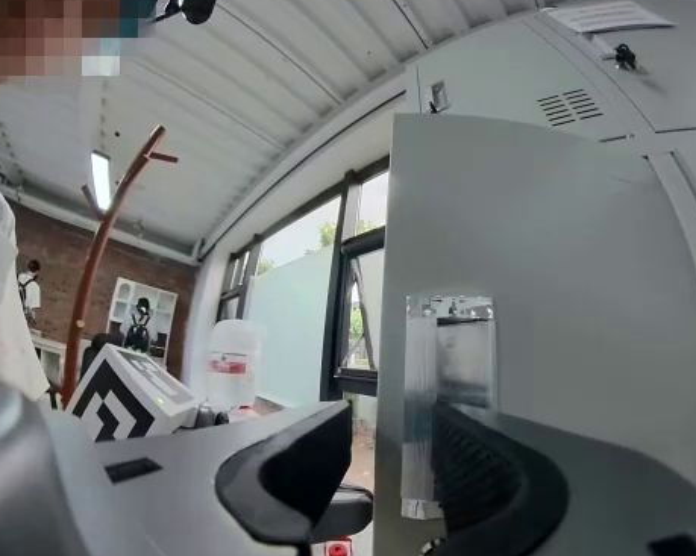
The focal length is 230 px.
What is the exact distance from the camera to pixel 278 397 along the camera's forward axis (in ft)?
5.697

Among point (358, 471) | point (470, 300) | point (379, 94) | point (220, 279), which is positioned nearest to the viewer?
point (470, 300)

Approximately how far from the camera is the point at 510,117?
215 mm

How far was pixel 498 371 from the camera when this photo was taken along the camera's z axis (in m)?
0.094

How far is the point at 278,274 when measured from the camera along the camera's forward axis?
2293mm

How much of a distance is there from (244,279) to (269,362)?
4.221 ft

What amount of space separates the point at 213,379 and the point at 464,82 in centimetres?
144.6

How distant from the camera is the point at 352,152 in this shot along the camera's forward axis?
5.260ft

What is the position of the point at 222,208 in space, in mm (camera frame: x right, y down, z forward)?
(-1722, -941, 2963)

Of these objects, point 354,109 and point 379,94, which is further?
point 354,109

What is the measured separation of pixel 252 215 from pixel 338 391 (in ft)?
7.077

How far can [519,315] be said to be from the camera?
0.098 metres

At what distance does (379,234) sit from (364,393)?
35.65 inches

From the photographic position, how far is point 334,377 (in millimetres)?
1272

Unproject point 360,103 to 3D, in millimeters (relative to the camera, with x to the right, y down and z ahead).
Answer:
(39, -1145, 1316)

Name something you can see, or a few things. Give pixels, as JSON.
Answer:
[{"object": "brick wall", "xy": [58, 287]}, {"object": "metal handle plate", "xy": [451, 361]}]

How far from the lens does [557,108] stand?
17.0cm

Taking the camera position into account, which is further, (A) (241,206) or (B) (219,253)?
(B) (219,253)
